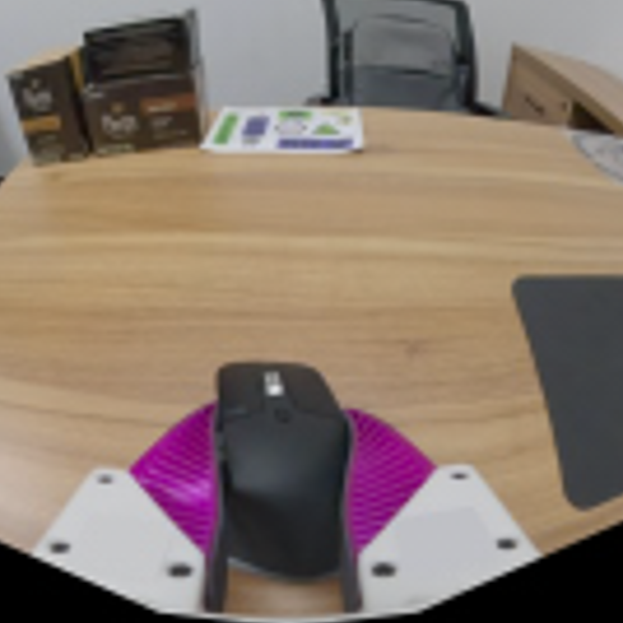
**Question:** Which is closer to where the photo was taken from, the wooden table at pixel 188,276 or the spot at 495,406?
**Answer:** The spot at 495,406, I think.

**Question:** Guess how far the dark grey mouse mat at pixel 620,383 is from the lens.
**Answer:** The depth is 24.8 cm.

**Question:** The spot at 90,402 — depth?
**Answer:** 24.3 cm or so.

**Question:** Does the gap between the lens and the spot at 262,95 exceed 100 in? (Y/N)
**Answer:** N

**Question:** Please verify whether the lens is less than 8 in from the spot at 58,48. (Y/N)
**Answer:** N

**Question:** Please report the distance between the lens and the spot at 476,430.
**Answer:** The camera is 23.9 cm from the spot at 476,430.

